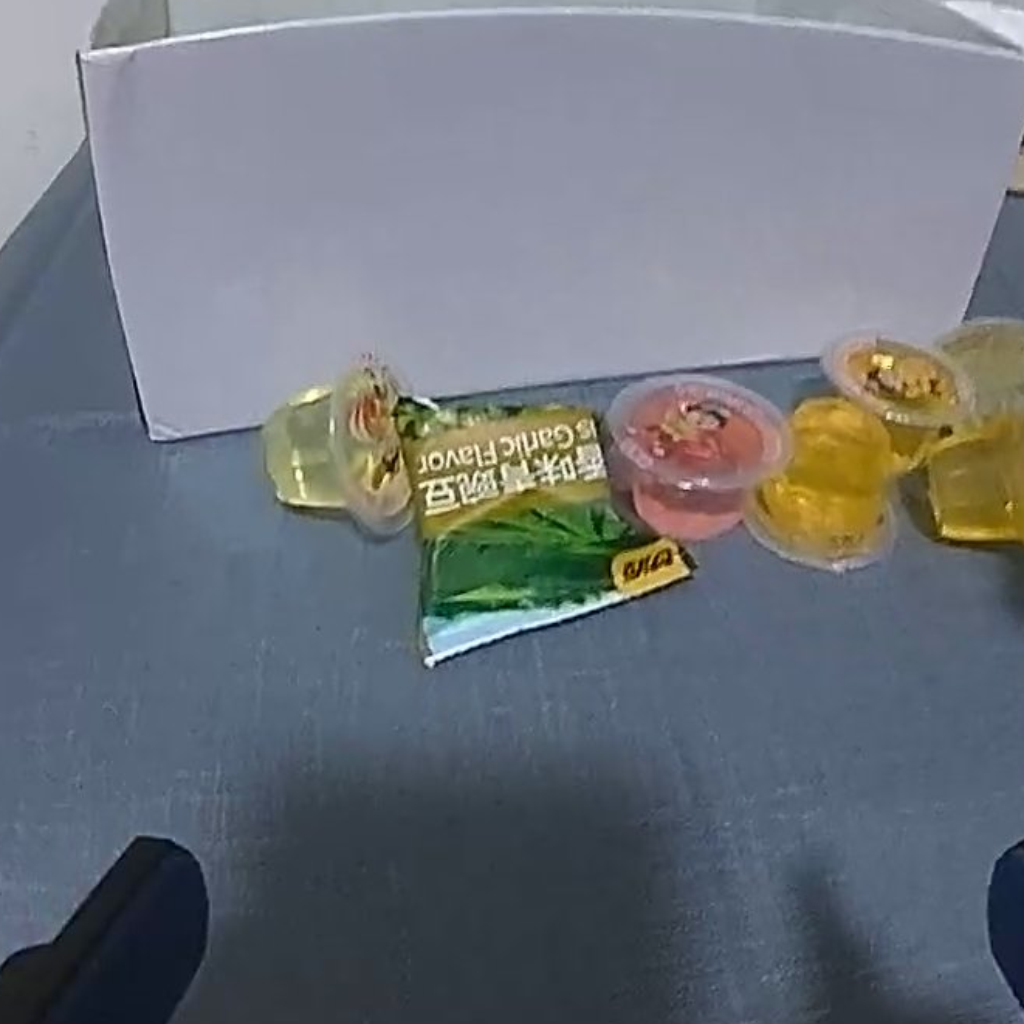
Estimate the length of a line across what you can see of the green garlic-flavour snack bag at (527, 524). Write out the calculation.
Real span: about 5.6 cm
Endpoints: (488, 406), (560, 621)
Span in pixels = sqrt((560 - 488)^2 + (621 - 406)^2) = 227 px
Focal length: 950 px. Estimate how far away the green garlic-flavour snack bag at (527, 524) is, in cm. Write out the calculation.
Depth = focal length * real span / span in pixels = 950 * 5.6 / 227 = 23.4 cm
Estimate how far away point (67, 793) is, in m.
0.18
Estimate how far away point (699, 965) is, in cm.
17.3
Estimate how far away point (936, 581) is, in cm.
25.3
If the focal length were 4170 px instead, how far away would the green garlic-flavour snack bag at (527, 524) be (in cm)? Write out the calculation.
Depth = focal length * real span / span in pixels = 4170 * 5.6 / 227 = 102.9 cm
